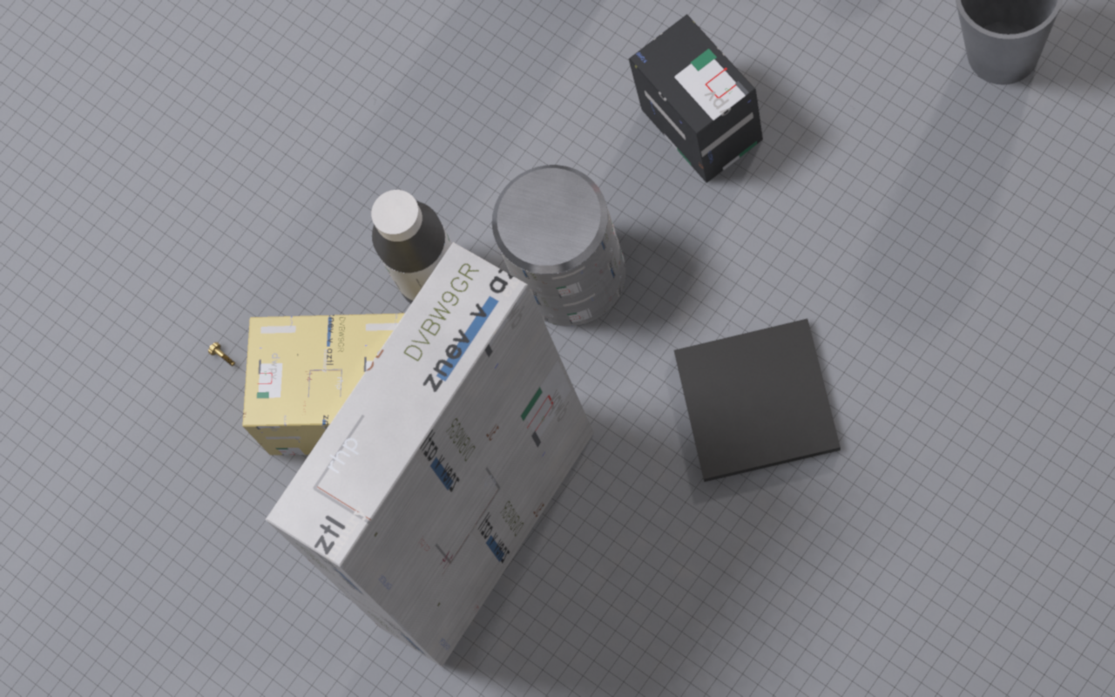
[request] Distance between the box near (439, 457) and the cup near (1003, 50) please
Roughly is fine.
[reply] 0.5 metres
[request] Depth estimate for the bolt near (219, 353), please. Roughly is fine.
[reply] 1.6 metres
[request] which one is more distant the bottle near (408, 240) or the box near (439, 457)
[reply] the bottle
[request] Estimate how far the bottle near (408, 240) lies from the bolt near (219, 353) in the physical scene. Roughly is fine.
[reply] 0.2 metres
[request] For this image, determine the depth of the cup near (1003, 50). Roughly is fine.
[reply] 1.5 metres
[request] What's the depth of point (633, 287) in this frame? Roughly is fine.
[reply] 1.5 metres
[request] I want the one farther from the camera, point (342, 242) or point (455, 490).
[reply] point (342, 242)
